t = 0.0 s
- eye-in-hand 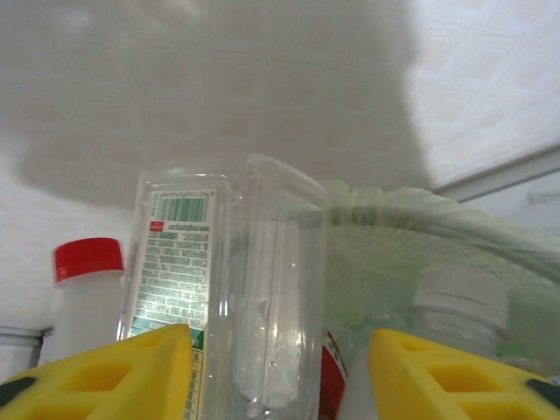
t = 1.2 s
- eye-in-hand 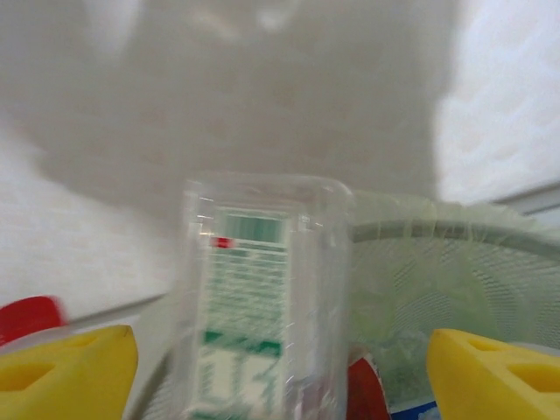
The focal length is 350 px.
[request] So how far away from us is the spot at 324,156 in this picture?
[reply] Roughly 12.7 inches.
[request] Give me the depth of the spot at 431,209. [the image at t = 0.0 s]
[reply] Roughly 4.7 inches.
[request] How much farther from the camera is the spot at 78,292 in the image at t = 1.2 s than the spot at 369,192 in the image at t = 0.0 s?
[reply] 16.5 inches.
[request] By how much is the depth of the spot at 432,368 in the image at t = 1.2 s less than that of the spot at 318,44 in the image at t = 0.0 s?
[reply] 5.6 inches.
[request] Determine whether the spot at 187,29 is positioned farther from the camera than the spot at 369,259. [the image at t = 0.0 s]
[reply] Yes.
